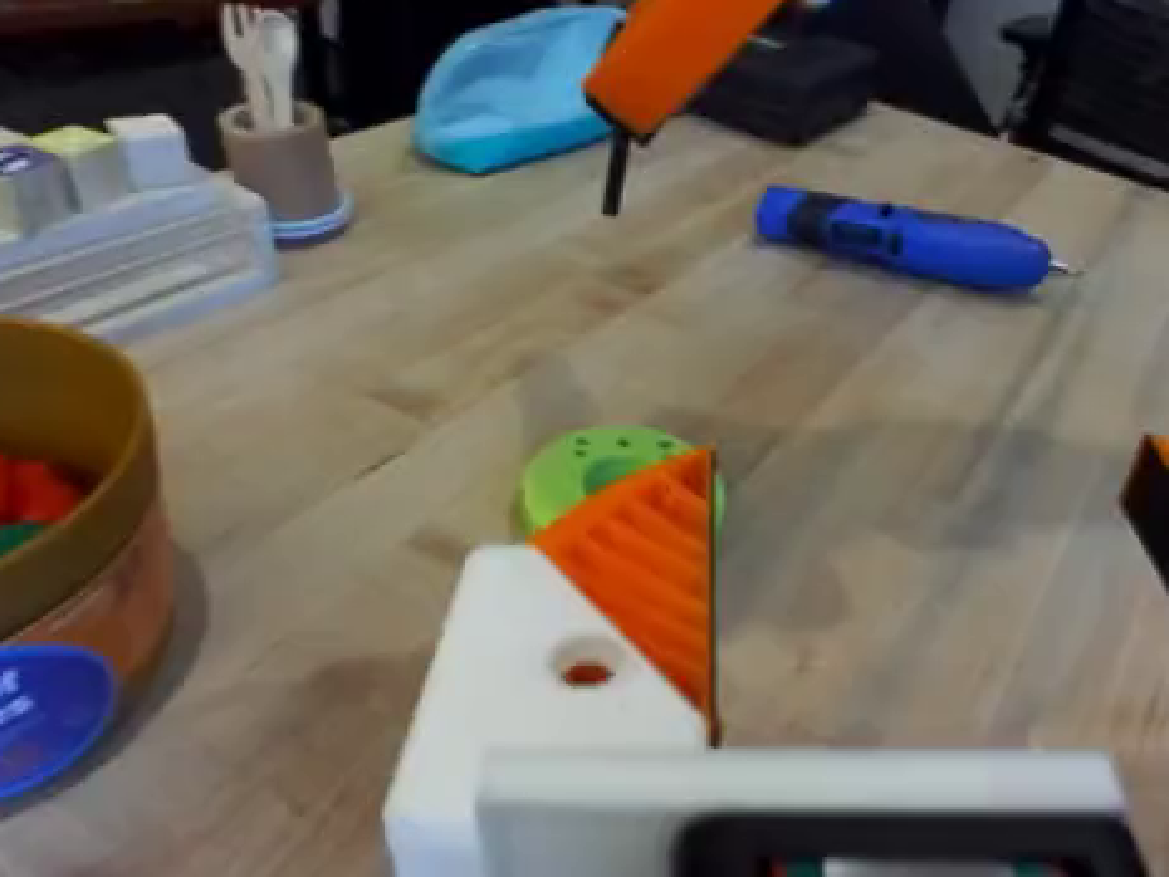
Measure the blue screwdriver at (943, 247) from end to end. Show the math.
True size ≈ 23.4 cm
Opposite edges: (758, 216), (1068, 269)
Size in pixels = √((1068 − 758)² + (269 − 216)²) = 314 px
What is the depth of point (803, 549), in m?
0.412
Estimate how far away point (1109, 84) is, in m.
1.610
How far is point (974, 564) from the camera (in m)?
0.418
